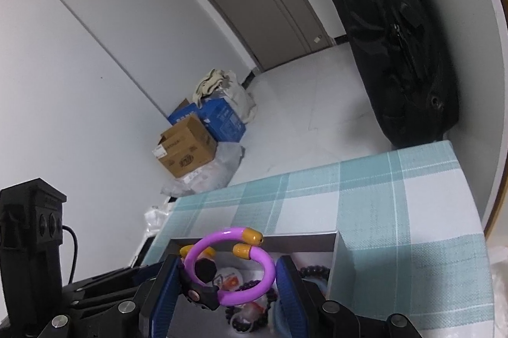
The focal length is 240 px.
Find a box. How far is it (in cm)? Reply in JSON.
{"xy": [186, 145], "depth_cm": 112.7}
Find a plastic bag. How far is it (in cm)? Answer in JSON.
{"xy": [216, 173], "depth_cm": 113.4}
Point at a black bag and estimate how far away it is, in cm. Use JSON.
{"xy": [398, 46], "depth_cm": 20.9}
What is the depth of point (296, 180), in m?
0.291
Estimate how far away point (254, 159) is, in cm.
121.0
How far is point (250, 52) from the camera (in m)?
2.126
